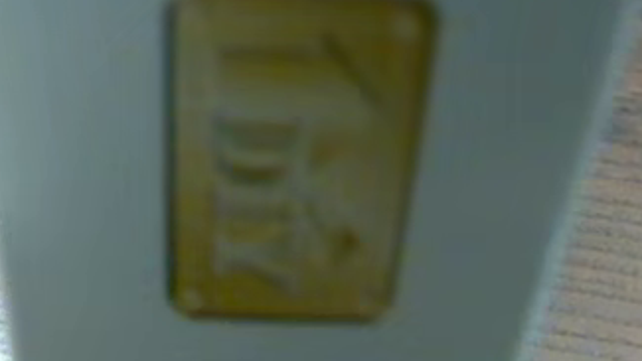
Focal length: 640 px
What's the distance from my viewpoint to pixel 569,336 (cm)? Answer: 13.2 cm
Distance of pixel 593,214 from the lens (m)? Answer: 0.119 m
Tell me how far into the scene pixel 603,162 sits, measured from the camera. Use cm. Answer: 11.4 cm
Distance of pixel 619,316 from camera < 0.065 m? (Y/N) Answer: N
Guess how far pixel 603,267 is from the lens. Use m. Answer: 0.125 m
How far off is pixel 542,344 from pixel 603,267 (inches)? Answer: 0.8 in
